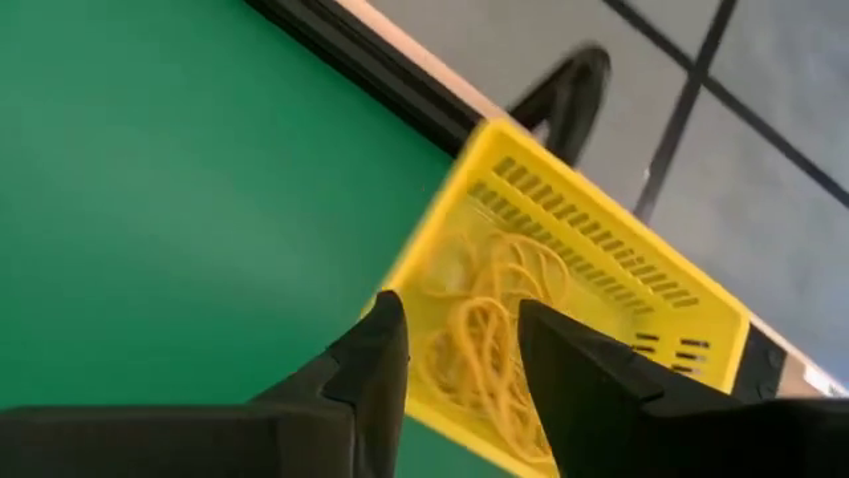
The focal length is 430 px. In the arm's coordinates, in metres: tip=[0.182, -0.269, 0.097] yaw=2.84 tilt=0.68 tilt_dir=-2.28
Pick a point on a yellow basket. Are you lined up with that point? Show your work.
Yellow basket: at (644, 298)
Spot straight below the gripper: (388, 332)
Gap right in the picture ≈ 0.126 m
Gap up in the picture ≈ 0.018 m
Picture right, in the arm's axes = (cos(yaw), sin(yaw)) = (cos(2.84), sin(2.84)) = (-0.955, 0.297)
Picture up, in the arm's axes = (-sin(yaw), cos(yaw)) = (-0.297, -0.955)
Move = gap right × picture right + gap up × picture up = 0.126 × (-0.955, 0.297) + 0.018 × (-0.297, -0.955) = (-0.126, 0.020) m
Goal = tip + move = (0.182, -0.269) + (-0.126, 0.020) = (0.056, -0.249) m
Length of the move = √((-0.126)² + 0.020²) = 0.128 m
Lined up (within 0.02 m)? 0.128 ≥ 0.02, so no
